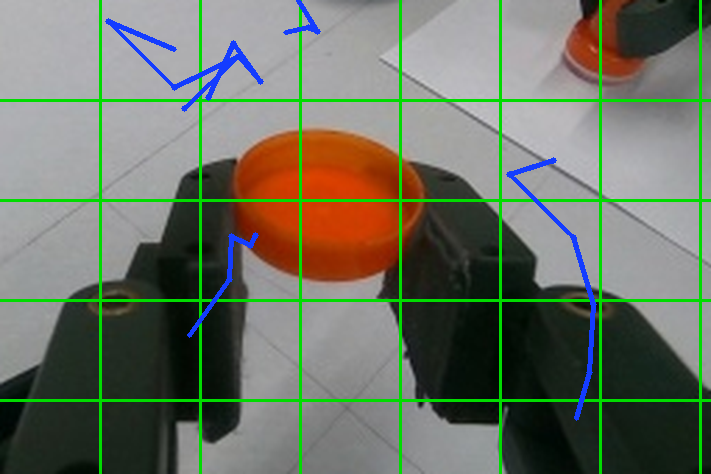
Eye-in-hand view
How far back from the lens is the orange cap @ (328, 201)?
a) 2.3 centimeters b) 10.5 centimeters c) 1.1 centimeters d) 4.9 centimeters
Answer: b
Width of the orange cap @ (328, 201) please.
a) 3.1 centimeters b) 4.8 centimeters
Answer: a
